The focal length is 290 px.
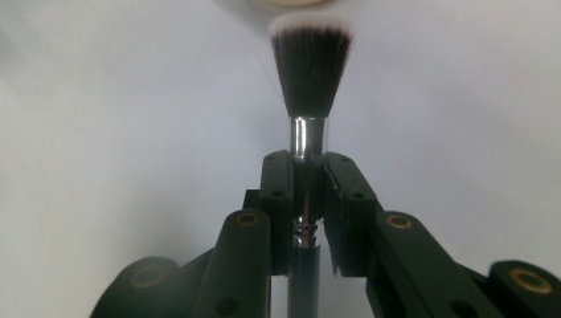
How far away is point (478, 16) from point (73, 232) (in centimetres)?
28.4

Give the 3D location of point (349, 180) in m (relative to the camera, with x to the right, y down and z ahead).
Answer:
(0.019, 0.006, 0.077)

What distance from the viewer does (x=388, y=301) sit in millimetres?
60

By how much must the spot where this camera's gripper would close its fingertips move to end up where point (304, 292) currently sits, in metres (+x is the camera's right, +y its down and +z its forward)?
(-0.001, 0.035, -0.023)

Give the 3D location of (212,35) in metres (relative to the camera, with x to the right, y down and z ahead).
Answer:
(-0.048, -0.087, 0.202)

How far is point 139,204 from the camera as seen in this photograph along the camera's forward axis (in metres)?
0.181

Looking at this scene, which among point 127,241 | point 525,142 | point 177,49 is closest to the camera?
point 525,142

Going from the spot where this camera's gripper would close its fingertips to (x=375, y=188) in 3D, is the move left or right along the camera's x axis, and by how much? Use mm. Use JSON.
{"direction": "right", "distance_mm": 43}

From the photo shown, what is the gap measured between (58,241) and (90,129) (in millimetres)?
78

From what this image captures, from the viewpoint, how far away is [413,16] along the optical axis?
0.576 ft

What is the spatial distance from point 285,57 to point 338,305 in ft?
0.416

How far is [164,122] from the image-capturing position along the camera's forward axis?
19.2 centimetres

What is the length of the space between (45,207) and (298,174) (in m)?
0.201

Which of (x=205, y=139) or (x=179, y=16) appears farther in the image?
(x=179, y=16)

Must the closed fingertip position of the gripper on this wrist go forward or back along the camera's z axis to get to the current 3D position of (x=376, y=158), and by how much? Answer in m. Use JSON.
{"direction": "forward", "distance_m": 0.047}

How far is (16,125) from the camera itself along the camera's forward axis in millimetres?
217

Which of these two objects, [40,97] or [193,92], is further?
[40,97]

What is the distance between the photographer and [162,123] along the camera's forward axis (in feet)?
0.630

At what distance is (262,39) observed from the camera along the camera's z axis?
193 millimetres

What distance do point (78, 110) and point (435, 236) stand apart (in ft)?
0.809

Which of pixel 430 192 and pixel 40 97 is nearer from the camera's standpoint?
pixel 430 192

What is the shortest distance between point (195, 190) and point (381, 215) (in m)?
0.131

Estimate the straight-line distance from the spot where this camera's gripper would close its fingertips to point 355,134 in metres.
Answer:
0.066

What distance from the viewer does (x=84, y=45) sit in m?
0.223

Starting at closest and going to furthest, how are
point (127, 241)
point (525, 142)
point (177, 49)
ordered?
point (525, 142), point (127, 241), point (177, 49)

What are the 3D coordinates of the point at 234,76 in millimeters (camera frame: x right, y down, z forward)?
(-30, -54, 190)

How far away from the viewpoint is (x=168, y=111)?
193 millimetres
